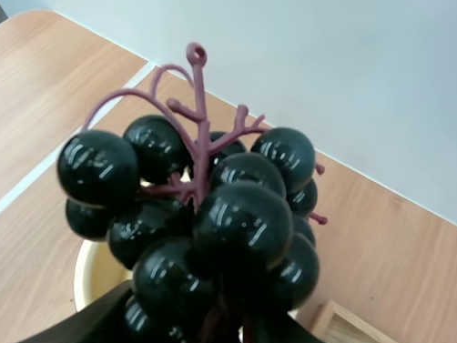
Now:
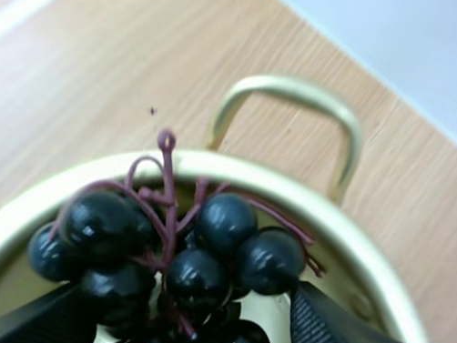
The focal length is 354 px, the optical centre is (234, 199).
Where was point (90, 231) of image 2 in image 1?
moved
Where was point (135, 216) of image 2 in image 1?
on the gripper
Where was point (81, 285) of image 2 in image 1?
on the gripper
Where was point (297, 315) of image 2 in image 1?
on the gripper
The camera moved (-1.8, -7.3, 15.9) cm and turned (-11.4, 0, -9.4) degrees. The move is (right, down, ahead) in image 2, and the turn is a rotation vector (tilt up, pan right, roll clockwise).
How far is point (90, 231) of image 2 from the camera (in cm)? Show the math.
In image 1: it moved, so can't triangulate
Depth by eye ≈ 9.4 cm
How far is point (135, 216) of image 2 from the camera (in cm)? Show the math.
In image 1: it moves with the camera, so can't triangulate
Depth by eye ≈ 10.2 cm
